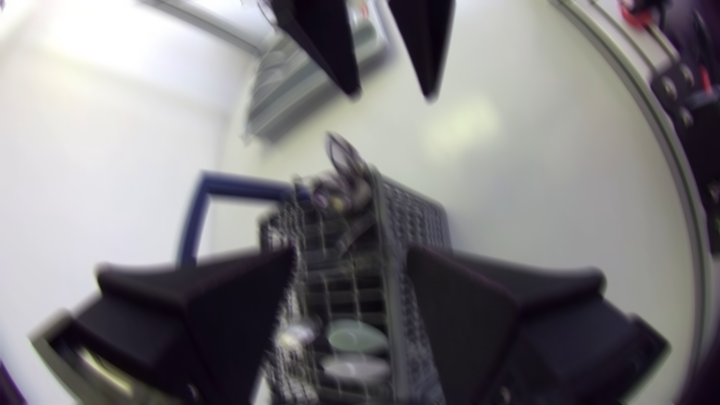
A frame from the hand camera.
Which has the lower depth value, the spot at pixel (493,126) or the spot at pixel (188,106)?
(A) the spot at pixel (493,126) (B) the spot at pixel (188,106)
A
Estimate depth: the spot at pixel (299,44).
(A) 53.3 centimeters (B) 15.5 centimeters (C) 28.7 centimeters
B
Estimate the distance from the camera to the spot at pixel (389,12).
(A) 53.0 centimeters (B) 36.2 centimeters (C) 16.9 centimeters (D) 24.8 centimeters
B
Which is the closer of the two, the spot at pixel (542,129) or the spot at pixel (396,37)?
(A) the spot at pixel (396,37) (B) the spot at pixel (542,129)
B
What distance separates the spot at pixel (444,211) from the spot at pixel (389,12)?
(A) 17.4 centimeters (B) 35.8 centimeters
B
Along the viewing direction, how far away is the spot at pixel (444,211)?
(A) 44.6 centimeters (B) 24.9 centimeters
B
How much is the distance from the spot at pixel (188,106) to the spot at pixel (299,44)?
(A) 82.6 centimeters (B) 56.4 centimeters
A
